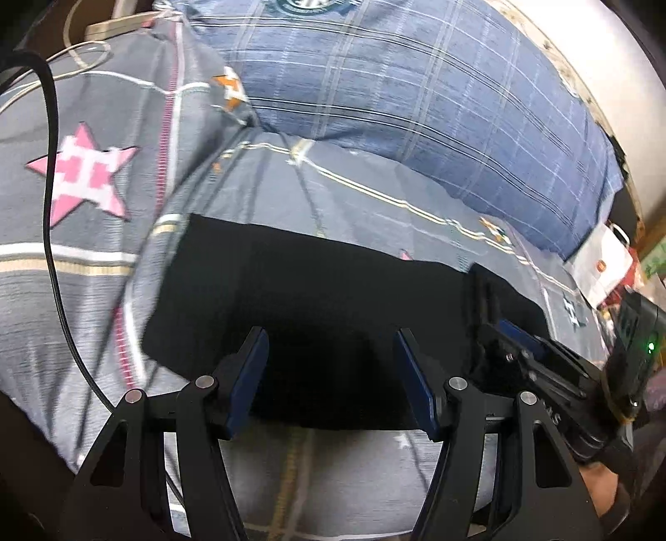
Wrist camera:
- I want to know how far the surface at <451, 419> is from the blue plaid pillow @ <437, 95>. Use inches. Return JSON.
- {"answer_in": 18.8}
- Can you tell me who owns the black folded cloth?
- No, I can't tell from the photo who owns the black cloth.
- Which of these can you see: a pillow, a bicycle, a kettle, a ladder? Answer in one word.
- Pillow
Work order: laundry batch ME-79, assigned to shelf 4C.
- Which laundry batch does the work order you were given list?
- ME-79
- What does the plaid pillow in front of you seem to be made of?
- Woven fabric
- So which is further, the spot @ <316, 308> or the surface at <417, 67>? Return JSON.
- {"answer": "surface at <417, 67>"}
